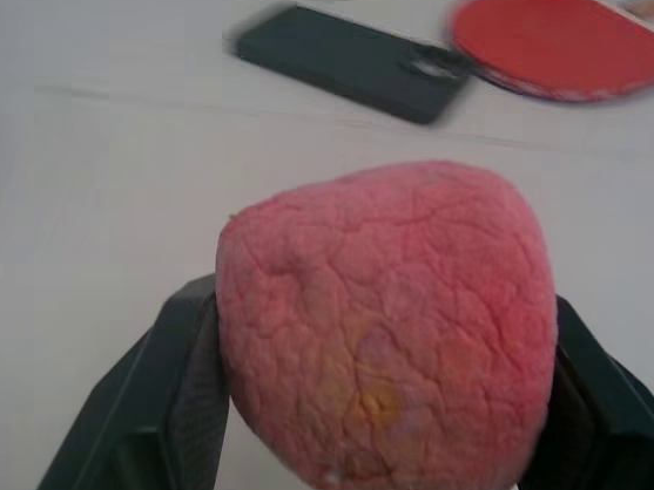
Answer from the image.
sensor-to-spot at pixel [575, 431] distance ... 5.9 centimeters
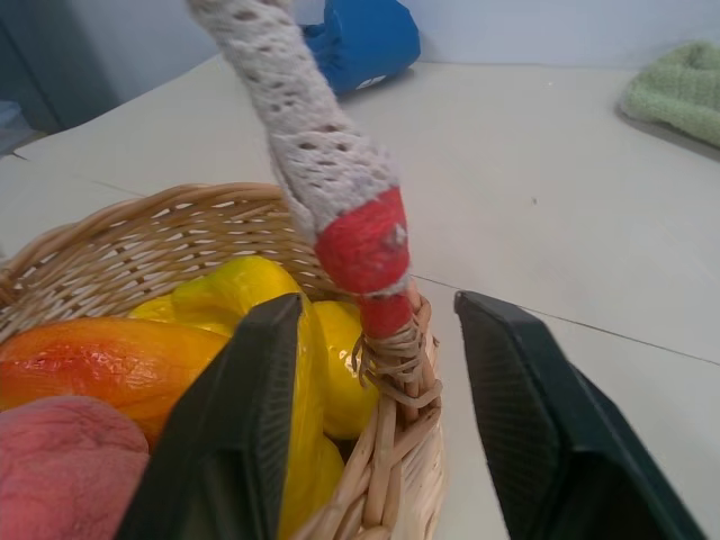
sensor-to-spot at pixel [180, 223] distance ... 22.7 centimeters
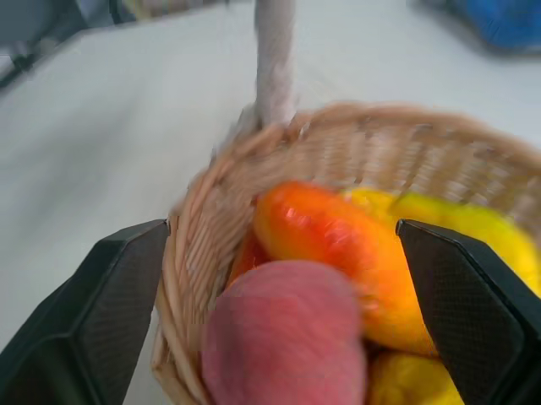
sensor-to-spot at pixel [443, 329] distance ... 7.7 centimeters
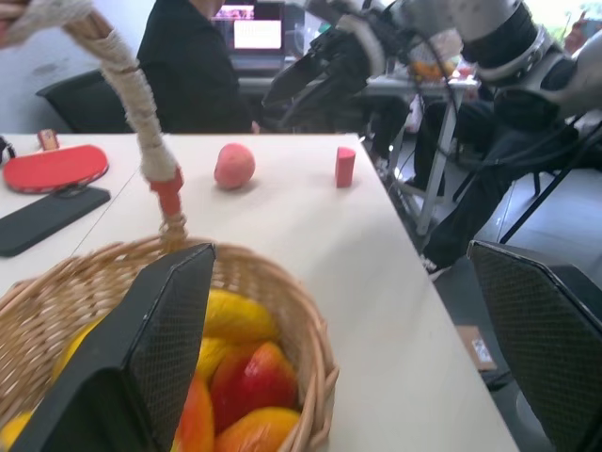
sensor-to-spot at pixel [403, 251] distance ... 44.2 centimeters
